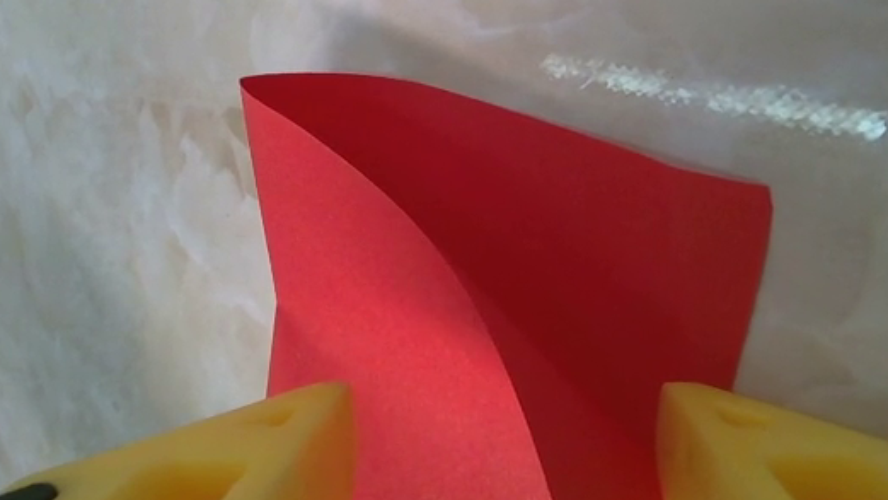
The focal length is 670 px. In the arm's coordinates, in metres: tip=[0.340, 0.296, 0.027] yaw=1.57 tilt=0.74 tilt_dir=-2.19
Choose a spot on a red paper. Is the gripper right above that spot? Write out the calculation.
Red paper: at (505, 273)
Where the gripper would land: (535, 398)
Offset right in the image ≈ -0.006 m
Offset up in the image ≈ 0.018 m
Image right, in the arm's axes = (cos(yaw), sin(yaw)) = (cos(1.57), sin(1.57)) = (0.001, 1.000)
Image up, in the arm's axes = (-sin(yaw), cos(yaw)) = (-1.000, 0.001)
Move = offset right · image right + offset up · image up = -0.006 · (0.001, 1.000) + 0.018 · (-1.000, 0.001) = (-0.018, -0.006) m
Goal = tip + move = (0.340, 0.296) + (-0.018, -0.006) = (0.322, 0.290) m
Distance to move = √((-0.018)² + (-0.006)²) = 0.019 m
Lined up (within 0.02 m)? 0.019 < 0.02, so yes
